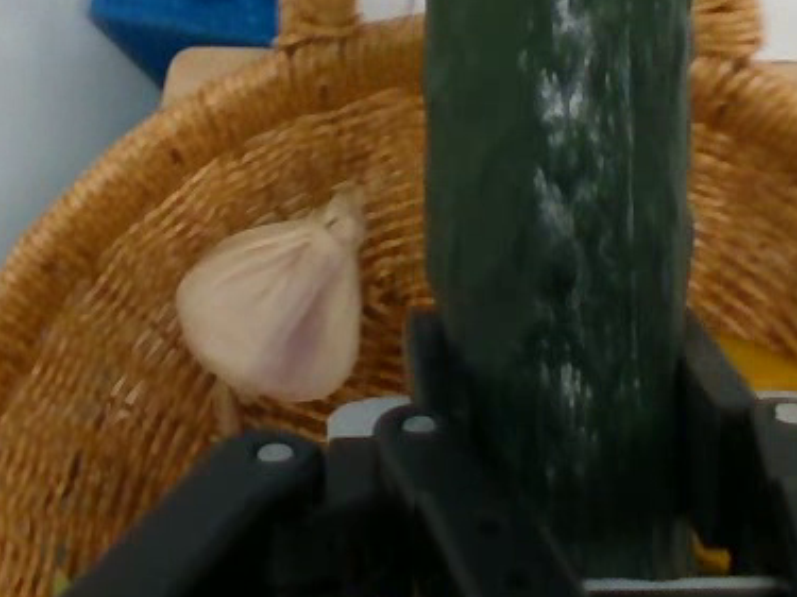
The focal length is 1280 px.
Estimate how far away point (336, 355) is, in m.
0.329
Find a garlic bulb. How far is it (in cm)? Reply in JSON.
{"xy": [270, 309], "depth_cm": 32.0}
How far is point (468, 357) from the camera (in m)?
0.168
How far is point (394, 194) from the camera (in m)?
0.343
